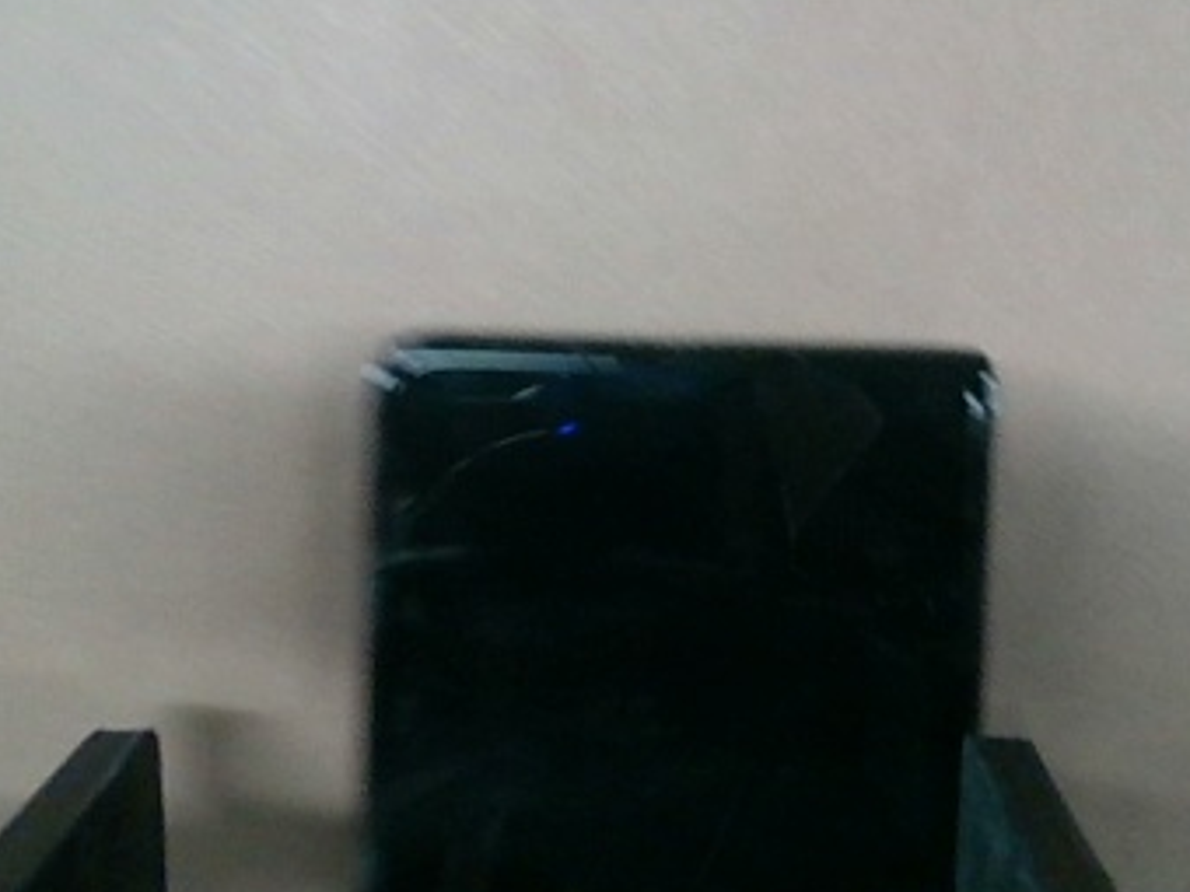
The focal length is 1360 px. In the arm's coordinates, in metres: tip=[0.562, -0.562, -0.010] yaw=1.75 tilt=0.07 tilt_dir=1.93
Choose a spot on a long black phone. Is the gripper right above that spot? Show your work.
Long black phone: pixel (677, 690)
Spot straight below the gripper: (566, 765)
Offset right in the image ≈ 0.013 m
Offset up in the image ≈ 0.015 m
Image right, in the arm's axes = (cos(yaw), sin(yaw)) = (cos(1.75), sin(1.75)) = (-0.178, 0.984)
Image up, in the arm's axes = (-sin(yaw), cos(yaw)) = (-0.984, -0.178)
Move = offset right × image right + offset up × image up = 0.013 × (-0.178, 0.984) + 0.015 × (-0.984, -0.178) = (-0.017, 0.010) m
Goal = tip + move = (0.562, -0.562) + (-0.017, 0.010) = (0.545, -0.552) m
Length of the move = √((-0.017)² + 0.010²) = 0.01972 m
Lined up (within 0.02 m)? 0.01972 < 0.02, so yes
